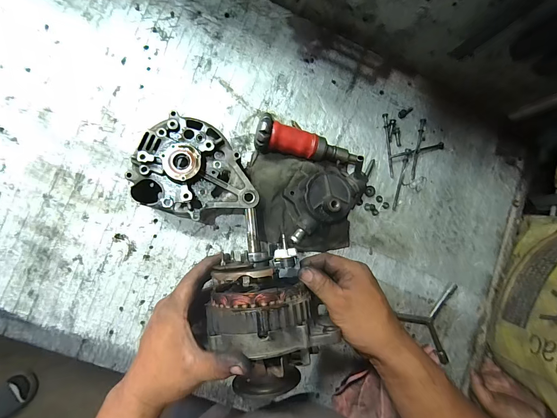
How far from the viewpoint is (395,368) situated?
0.303 m

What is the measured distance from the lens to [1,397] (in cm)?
105.4

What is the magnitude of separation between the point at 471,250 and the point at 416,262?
0.337ft

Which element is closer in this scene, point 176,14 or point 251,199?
point 251,199

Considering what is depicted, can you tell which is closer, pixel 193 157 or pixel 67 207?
pixel 193 157

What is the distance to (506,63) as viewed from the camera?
38.8 cm

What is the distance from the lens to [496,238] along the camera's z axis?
49.2cm

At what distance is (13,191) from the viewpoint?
389 mm

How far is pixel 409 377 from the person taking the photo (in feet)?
0.982

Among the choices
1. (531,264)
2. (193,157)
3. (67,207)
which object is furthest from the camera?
(531,264)

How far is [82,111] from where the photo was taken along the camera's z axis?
1.332ft

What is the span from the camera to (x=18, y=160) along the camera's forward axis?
1.285 ft

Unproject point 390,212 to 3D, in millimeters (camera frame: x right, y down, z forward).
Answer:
(178, 5, 462)

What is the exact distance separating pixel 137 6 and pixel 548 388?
77.8 centimetres

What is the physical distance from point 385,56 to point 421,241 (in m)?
0.302

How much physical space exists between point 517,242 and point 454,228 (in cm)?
12.7

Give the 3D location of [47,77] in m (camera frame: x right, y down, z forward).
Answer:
(-0.323, -0.183, 0.405)

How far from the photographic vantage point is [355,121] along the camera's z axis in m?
0.461

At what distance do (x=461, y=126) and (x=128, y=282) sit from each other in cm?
57.1

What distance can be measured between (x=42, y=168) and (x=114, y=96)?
0.138 metres

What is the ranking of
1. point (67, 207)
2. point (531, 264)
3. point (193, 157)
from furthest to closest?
1. point (531, 264)
2. point (67, 207)
3. point (193, 157)

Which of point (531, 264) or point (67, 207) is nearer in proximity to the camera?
point (67, 207)

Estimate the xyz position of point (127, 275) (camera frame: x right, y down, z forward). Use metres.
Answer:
(-0.207, 0.091, 0.399)
